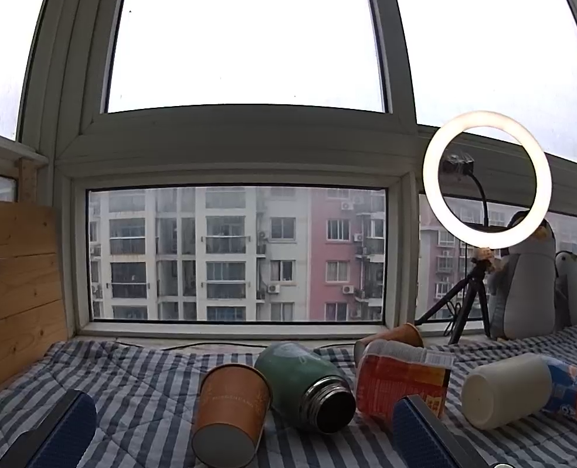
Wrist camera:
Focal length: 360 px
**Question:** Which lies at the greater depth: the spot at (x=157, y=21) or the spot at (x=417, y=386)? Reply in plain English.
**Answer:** It's the spot at (x=157, y=21).

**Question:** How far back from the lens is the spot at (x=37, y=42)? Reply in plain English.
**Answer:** The camera is 57.3 centimetres from the spot at (x=37, y=42).

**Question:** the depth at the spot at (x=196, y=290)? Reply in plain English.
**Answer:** Approximately 72.9 centimetres.

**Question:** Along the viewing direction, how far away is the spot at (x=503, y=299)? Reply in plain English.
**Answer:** 69.2 centimetres or so.

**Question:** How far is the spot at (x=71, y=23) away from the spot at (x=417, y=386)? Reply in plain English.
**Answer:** It's about 94.2 centimetres.

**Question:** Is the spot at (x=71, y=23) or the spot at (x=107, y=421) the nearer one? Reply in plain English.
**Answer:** The spot at (x=107, y=421), I think.

